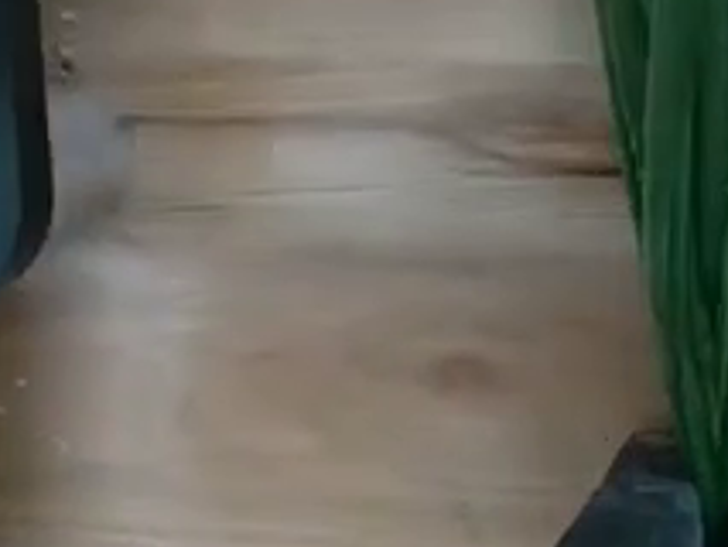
Depth of the point at (582, 364) from the viewer? (Unit: cm) Reply in plain English. 10 centimetres, roughly.
Depth of the point at (148, 429) from the viewer? (Unit: cm) Reply in plain English. 12 centimetres, roughly.
Depth of the point at (712, 210) from the viewer? (Unit: cm) Reply in plain English. 9 centimetres, roughly.
Depth of the point at (709, 223) from the viewer? (Unit: cm) Reply in plain English. 9 centimetres, roughly.
Depth of the point at (35, 398) from the viewer? (Unit: cm) Reply in plain English. 12 centimetres, roughly.
Depth of the point at (510, 271) from the viewer? (Unit: cm) Reply in plain English. 10 centimetres, roughly.
The point at (210, 162) is how far from the camera? (Unit: cm) Reply in plain English. Its depth is about 11 centimetres.
